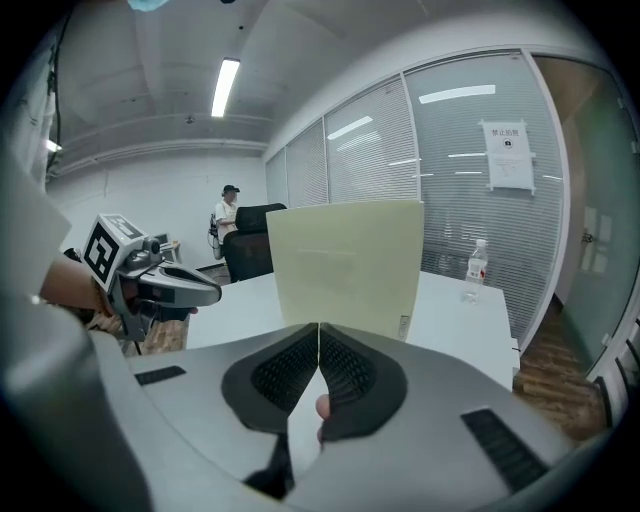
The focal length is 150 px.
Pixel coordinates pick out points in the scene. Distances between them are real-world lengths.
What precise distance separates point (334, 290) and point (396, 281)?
90mm

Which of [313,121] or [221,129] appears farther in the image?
[221,129]

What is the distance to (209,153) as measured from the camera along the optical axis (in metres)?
2.75

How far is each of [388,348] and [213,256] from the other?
158.18 inches

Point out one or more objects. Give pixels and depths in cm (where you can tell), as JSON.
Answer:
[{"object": "box", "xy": [345, 267], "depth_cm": 20.2}, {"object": "bottle", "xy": [476, 267]}]

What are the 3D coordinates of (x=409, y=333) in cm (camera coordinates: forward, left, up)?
(34.1, -23.5, -21.1)

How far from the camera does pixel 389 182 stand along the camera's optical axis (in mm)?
1226

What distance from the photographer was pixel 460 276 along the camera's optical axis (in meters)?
0.91

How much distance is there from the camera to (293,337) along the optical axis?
0.275 ft

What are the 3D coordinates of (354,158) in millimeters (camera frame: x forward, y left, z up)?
(1464, -367, 1028)

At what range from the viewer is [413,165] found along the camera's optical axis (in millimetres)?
1019

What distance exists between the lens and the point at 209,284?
0.17m

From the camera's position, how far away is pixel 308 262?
0.763 feet

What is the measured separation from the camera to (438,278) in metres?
0.62

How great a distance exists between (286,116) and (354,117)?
1.85 m

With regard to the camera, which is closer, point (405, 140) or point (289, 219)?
point (289, 219)

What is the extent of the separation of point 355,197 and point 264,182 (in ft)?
9.98

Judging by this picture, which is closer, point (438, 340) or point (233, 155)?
point (438, 340)
